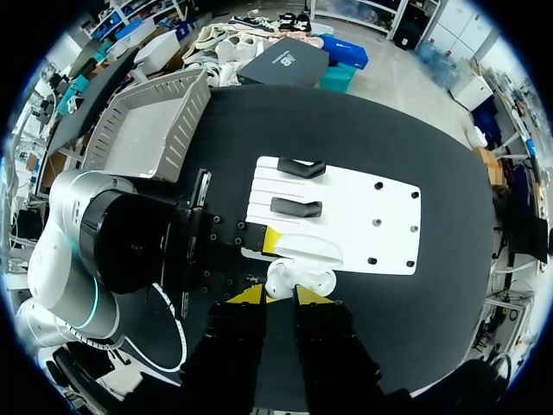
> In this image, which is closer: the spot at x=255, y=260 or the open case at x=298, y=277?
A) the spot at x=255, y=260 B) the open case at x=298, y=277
B)
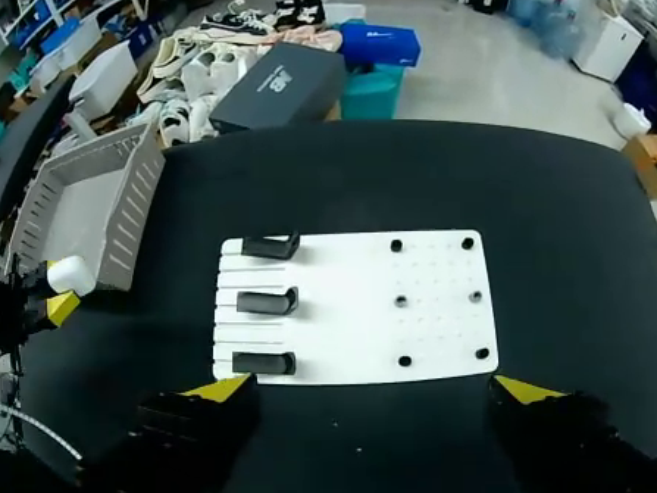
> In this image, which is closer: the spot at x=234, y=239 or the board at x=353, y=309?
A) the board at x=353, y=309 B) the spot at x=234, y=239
A)
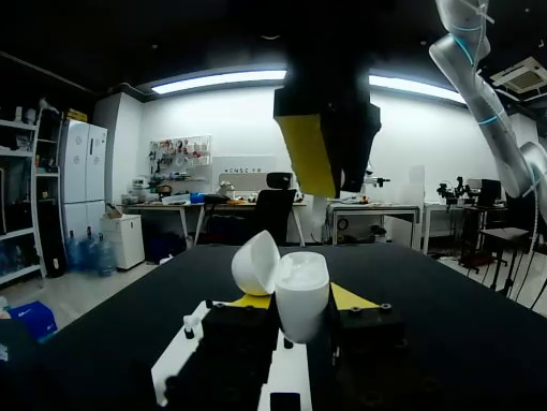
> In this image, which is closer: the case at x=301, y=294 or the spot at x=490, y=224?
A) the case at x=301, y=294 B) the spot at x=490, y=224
A)
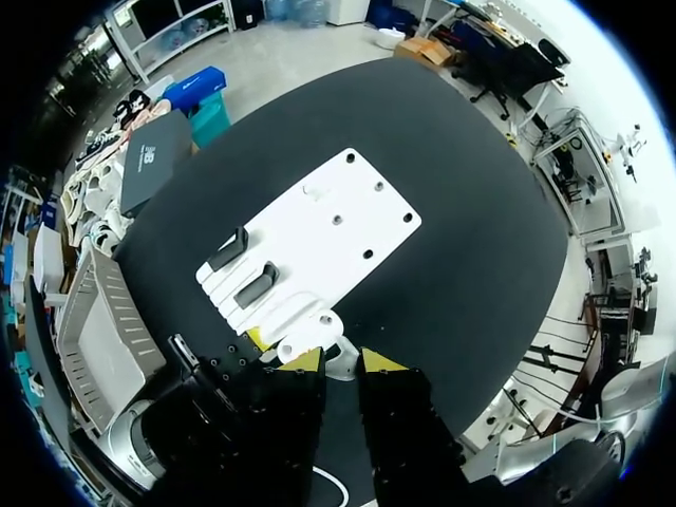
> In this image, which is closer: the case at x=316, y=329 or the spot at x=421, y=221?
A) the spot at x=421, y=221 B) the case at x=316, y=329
B)
